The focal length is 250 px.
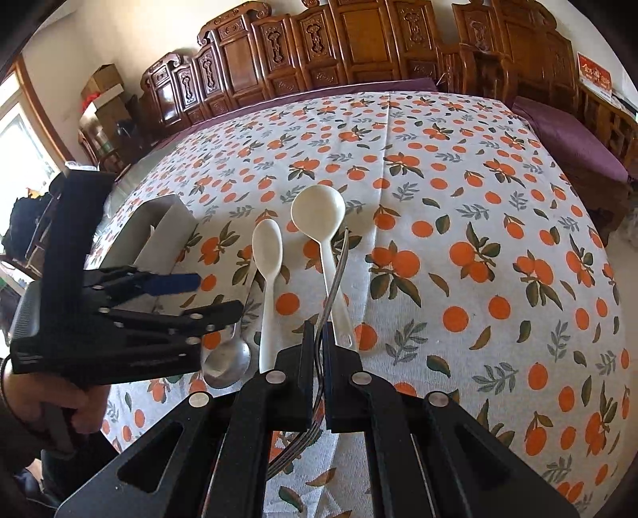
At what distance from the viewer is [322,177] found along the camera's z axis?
305 millimetres

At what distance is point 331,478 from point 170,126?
211.2cm

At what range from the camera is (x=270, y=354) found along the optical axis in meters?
0.180

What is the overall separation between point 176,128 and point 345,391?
2.022 metres

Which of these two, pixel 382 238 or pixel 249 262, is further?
pixel 249 262

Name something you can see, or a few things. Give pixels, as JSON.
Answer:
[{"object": "metal fork", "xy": [333, 287]}]

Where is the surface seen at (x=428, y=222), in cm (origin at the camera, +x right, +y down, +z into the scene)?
(10.8, -4.5, 22.0)

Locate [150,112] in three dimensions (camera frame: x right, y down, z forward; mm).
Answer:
(-1358, -1264, 1335)

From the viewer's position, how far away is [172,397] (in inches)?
7.09

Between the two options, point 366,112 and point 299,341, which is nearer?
point 299,341

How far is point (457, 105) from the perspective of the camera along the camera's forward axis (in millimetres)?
374

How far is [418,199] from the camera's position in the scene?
24.2cm

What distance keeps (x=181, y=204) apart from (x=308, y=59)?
3.806 feet

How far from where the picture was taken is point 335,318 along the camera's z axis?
181mm

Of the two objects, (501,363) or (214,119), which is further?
(214,119)

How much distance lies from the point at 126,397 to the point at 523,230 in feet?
1.540

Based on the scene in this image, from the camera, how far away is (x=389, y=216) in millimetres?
237

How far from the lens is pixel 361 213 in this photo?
0.250 m
